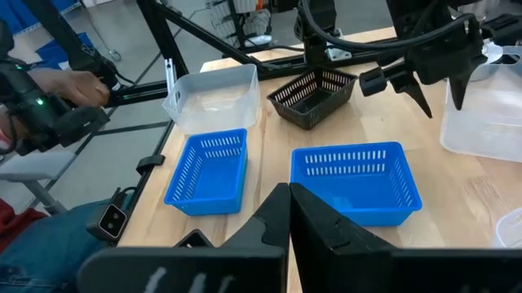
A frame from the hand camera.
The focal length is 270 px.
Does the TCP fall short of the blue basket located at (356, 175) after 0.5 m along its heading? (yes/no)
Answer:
No
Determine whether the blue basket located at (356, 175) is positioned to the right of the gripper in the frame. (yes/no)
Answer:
Yes
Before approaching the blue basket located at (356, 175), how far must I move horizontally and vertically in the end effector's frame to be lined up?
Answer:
Right 0.130 m, then down 0.122 m
